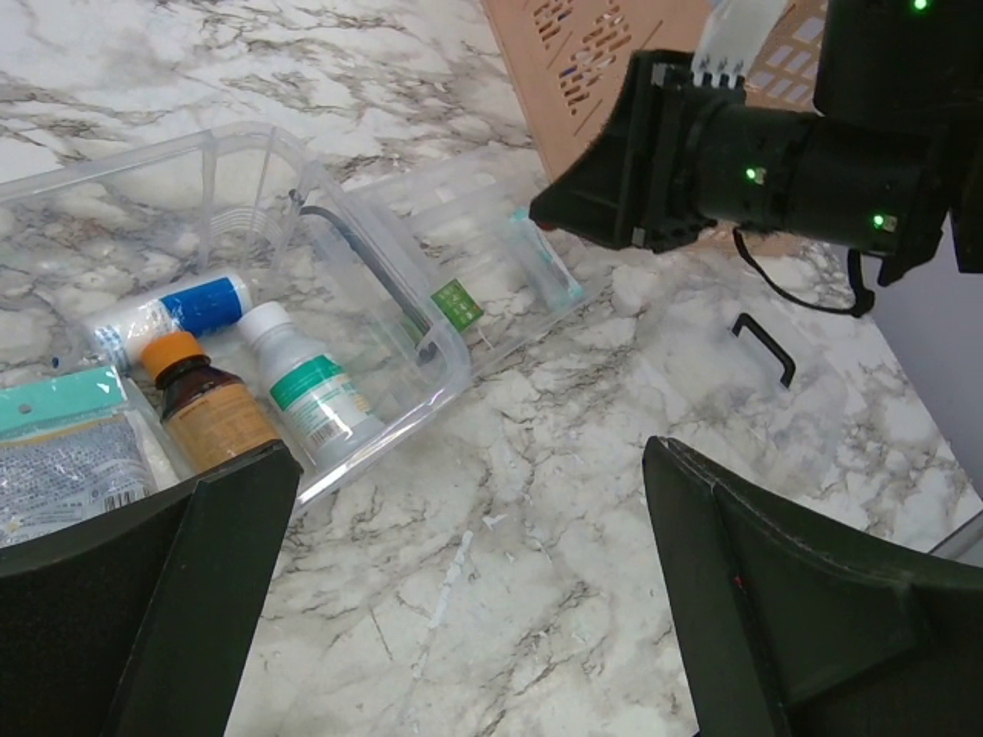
[request] With the white bottle at (315, 392) as the fixed target, is the tray at (461, 215) moved down or up in the image?
[reply] Down
[request] From the camera's viewpoint, does the tray at (461, 215) sit closer or farther than the white bottle at (315, 392)?
[reply] Farther
[request] Would the white bottle at (315, 392) require a move to the left to line up with the stationary gripper? Yes or no?
[reply] No
[request] Name the horizontal side of the tray at (461, 215), as seen in the picture, where the gripper is.
[reply] Right
